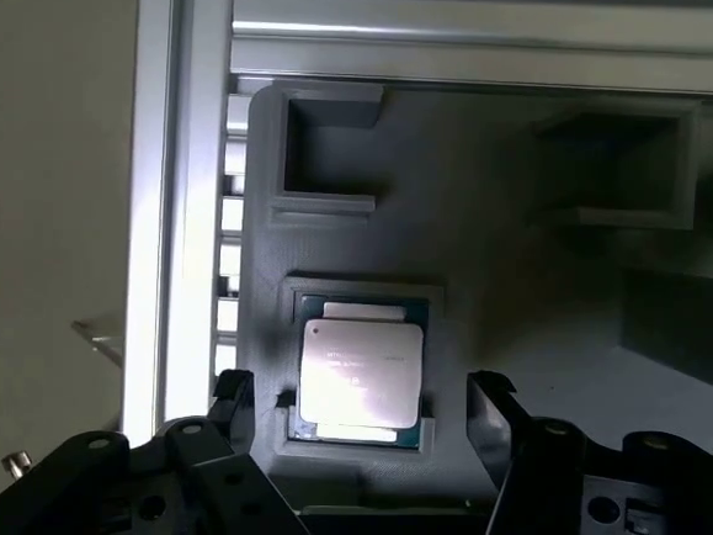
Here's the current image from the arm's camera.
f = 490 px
Query: If you swept your gaze across the photo from one side edge to the other, which edge, right or left, should you start from to reach the grey holder tray at (480,216) as early as possible?
Result: Right
Query: Which side, right or left, should the arm veer to deliberately nudge the grey holder tray at (480,216)?
Result: Right
